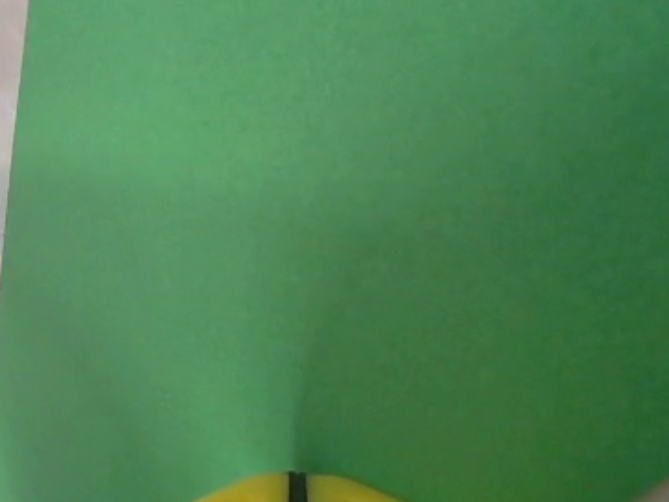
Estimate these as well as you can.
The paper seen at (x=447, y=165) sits 6.4 centimeters from the camera.
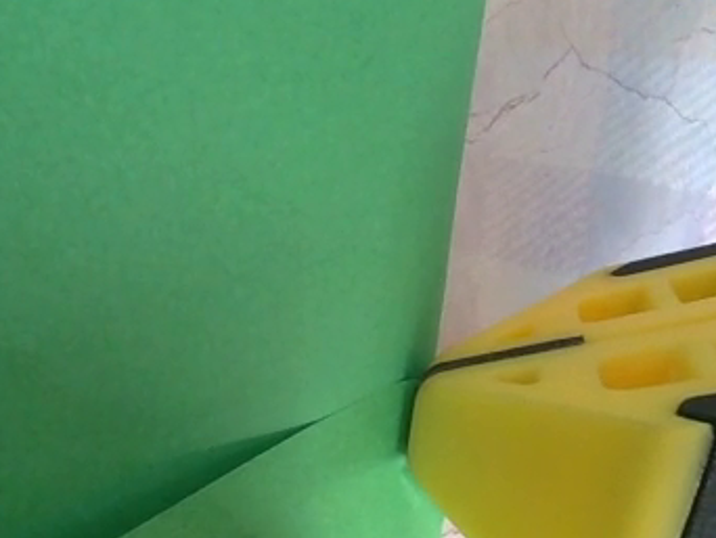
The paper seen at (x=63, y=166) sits 6.2 centimeters from the camera.
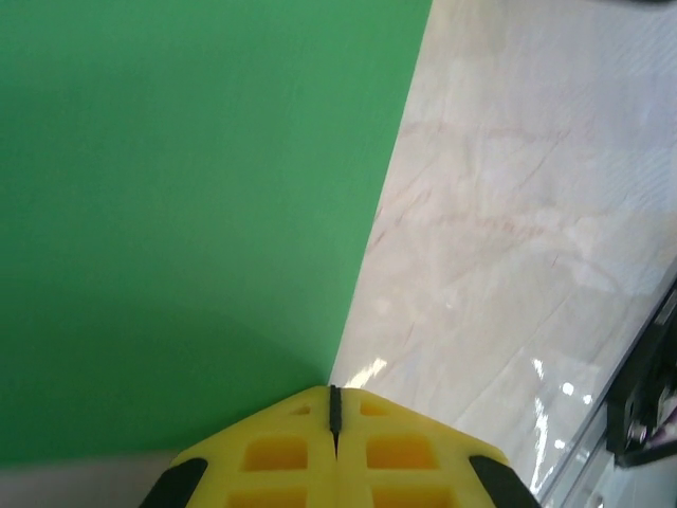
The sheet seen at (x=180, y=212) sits 6.5 centimeters from the camera.
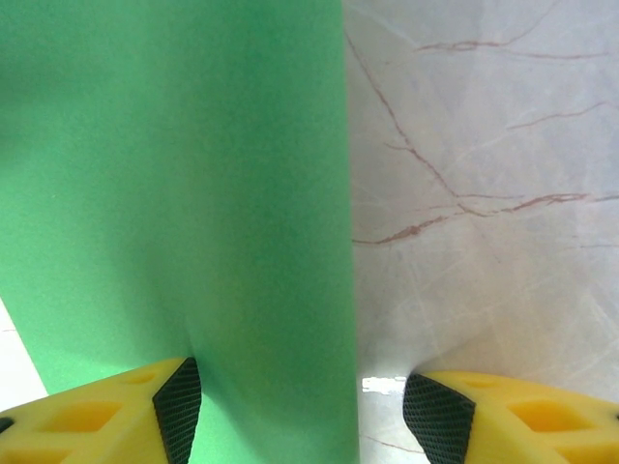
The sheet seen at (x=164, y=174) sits 7.2 centimeters from the camera.
